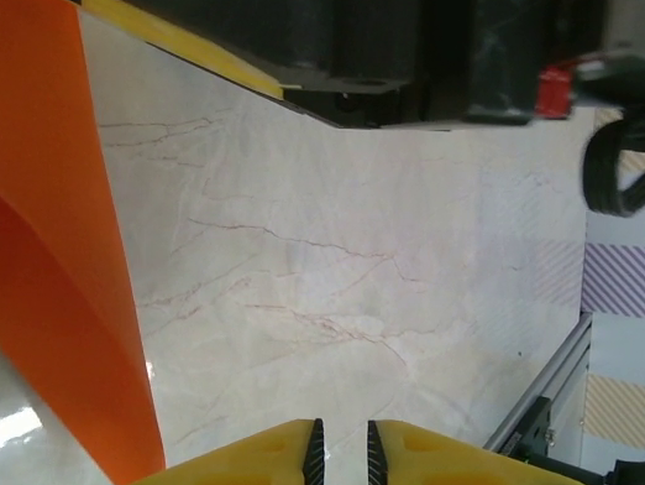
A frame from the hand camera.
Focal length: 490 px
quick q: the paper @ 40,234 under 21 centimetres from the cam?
Yes
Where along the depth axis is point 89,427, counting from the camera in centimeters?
11.3
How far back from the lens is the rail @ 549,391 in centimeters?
45.4
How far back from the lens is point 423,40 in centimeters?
6.5
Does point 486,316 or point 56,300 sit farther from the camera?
point 486,316
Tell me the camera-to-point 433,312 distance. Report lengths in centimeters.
24.8
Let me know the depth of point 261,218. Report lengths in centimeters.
15.1
